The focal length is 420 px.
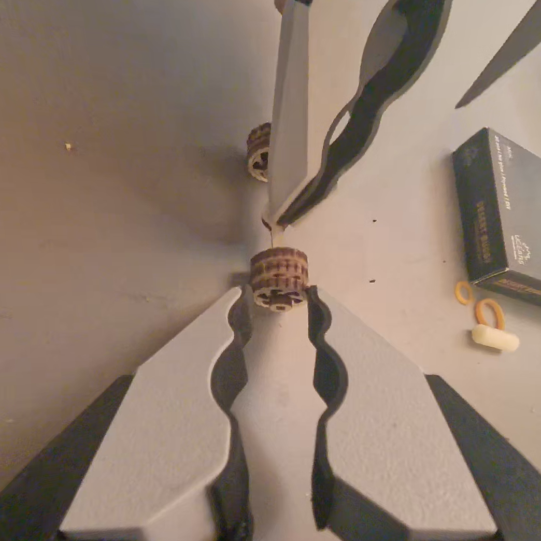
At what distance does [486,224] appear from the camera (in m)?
0.23

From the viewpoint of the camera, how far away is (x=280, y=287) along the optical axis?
144 mm

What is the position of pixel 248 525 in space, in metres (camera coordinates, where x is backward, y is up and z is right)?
(-0.123, -0.083, -0.007)

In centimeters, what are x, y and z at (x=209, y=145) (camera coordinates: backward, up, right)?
(-18.1, 4.9, -2.5)

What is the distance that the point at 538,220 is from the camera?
0.786ft

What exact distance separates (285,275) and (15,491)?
100mm

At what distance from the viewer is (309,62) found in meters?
0.12

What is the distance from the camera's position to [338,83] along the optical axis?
126 millimetres

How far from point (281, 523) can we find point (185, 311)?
80 mm

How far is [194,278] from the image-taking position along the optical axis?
0.503 feet

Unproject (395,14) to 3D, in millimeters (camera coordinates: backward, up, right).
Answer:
(-149, 81, 41)

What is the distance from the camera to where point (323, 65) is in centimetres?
12.2

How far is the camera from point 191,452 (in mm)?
71

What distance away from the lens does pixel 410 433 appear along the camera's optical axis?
0.246 ft
